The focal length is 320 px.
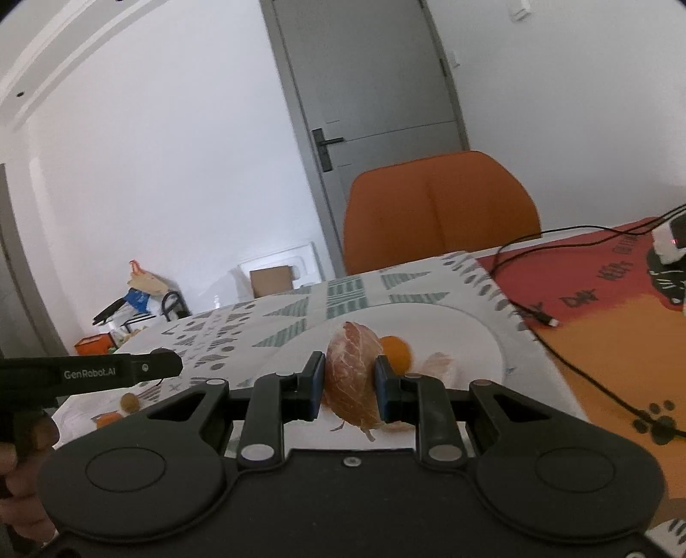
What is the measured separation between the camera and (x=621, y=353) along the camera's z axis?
209 mm

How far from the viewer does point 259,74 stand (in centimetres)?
141.8

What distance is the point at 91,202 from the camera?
1630mm

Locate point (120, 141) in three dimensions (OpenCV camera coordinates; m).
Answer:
(-1.493, -0.920, 1.500)

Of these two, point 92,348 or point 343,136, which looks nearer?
point 343,136

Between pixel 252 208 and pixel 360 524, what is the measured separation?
1804mm

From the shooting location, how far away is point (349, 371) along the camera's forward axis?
119 millimetres

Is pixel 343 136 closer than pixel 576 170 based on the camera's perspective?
No

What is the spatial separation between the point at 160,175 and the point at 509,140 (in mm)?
1878

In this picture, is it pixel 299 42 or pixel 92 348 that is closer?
pixel 299 42

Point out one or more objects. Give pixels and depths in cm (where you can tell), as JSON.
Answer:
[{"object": "black cable", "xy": [601, 387]}, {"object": "white charger block", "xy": [669, 240]}, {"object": "white plate", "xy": [471, 339], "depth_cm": 25.1}]

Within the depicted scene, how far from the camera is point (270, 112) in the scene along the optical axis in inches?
59.17

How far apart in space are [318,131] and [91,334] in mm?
2398

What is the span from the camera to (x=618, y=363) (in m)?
0.202

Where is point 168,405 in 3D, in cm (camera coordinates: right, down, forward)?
(-5.1, 3.3, 7.3)

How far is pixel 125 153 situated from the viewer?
5.036 feet

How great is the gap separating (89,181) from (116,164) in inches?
12.04

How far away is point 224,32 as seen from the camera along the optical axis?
1.297 metres
